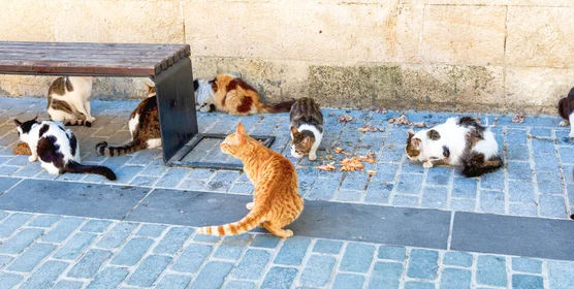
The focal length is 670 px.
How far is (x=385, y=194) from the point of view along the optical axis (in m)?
5.56

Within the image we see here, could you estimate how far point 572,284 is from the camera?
13.8ft

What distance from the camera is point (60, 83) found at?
7.36 m

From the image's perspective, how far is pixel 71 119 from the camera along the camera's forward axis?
7.54 meters

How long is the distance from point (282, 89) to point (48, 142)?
9.30ft

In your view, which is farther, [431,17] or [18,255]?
[431,17]

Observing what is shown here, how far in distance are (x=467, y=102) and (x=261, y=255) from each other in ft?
12.2

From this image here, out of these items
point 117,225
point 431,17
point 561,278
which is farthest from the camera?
point 431,17

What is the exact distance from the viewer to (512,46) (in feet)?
23.3

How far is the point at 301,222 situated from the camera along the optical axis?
5138mm

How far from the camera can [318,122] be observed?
6.55 metres

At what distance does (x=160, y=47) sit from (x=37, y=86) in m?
2.73

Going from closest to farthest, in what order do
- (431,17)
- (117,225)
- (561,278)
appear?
(561,278)
(117,225)
(431,17)

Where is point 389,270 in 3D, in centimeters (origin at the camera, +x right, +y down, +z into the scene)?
(68, 84, 444)

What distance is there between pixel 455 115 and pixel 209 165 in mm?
2919

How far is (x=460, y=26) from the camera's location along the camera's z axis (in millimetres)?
7160

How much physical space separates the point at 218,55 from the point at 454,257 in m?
4.30

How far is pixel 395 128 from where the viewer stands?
709cm

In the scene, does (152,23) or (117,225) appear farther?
(152,23)

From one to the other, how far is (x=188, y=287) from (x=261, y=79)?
3.96 m

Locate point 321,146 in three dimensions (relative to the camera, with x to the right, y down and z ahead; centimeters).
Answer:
(34, 2, 665)

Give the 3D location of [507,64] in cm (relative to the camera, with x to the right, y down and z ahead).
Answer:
(237, -86, 719)

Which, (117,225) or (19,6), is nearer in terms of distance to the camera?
(117,225)
